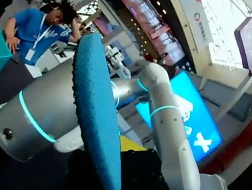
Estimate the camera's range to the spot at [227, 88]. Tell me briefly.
In camera coordinates, the spot at [227, 88] has a depth of 263.2 centimetres.

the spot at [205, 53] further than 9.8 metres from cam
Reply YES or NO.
NO.

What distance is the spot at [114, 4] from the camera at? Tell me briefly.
Relative to the camera, the spot at [114, 4] sits at a depth of 504.2 centimetres.

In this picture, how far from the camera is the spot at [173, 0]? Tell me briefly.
The spot at [173, 0] sits 421.0 centimetres from the camera.

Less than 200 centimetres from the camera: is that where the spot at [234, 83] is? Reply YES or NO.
NO.

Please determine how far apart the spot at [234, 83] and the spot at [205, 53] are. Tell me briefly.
The distance separating the spot at [234, 83] and the spot at [205, 53] is roughly 192.8 centimetres.

